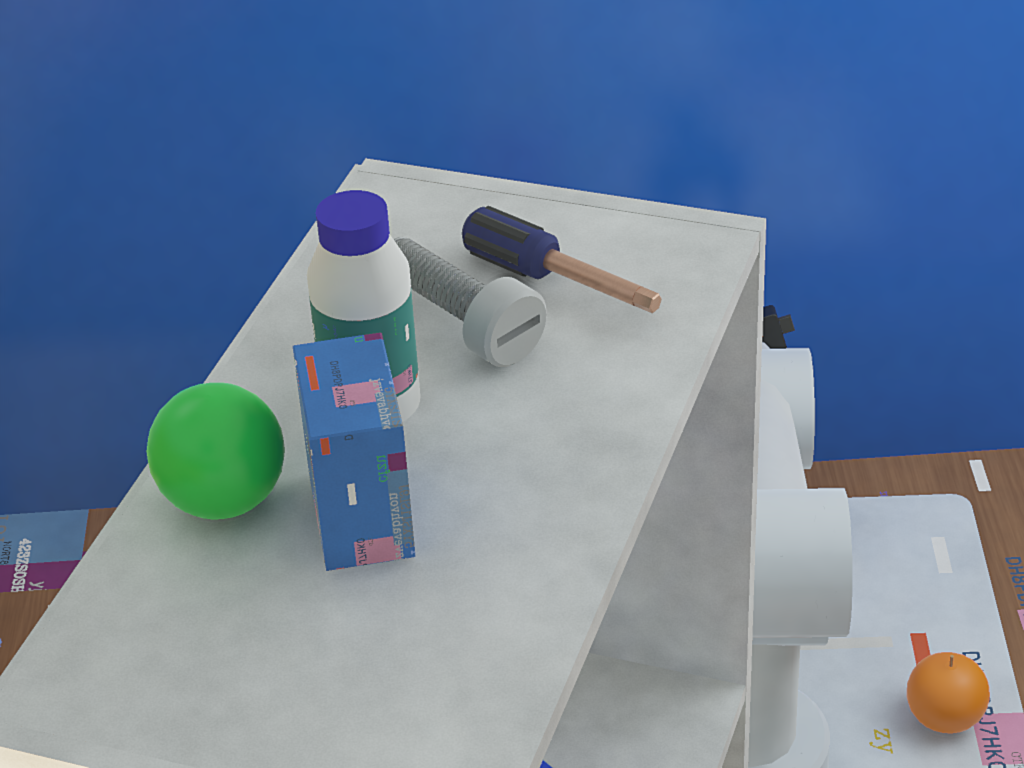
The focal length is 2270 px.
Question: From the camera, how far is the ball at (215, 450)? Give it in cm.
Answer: 91.2 cm

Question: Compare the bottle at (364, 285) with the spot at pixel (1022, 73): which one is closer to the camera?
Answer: The bottle at (364, 285)

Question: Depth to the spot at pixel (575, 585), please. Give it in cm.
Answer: 90.9 cm

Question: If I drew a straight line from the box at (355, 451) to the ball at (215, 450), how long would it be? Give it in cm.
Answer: 6.4 cm

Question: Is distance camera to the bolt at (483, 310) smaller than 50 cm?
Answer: No

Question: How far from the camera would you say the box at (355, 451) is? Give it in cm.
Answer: 88.5 cm

